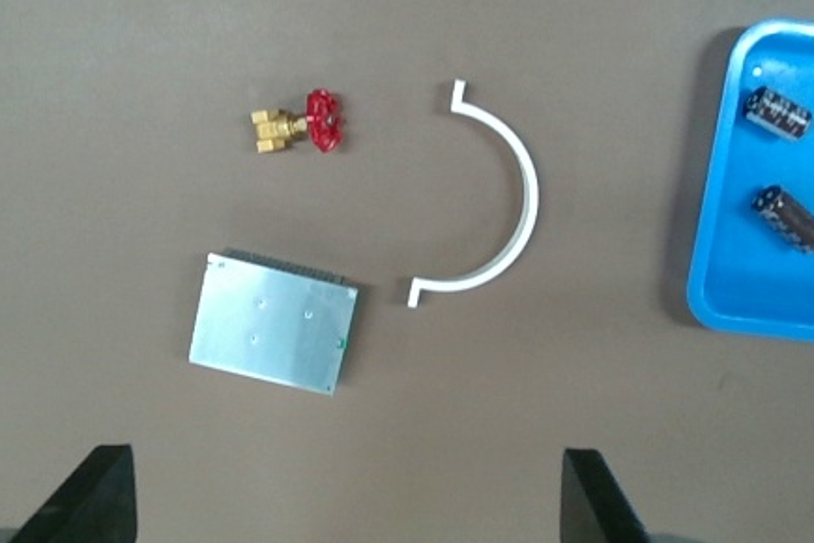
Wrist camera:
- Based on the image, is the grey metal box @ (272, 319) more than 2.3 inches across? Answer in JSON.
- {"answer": true}
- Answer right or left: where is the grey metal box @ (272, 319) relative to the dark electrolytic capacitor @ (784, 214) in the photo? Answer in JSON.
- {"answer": "left"}
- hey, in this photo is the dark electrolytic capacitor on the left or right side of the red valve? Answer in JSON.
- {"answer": "right"}
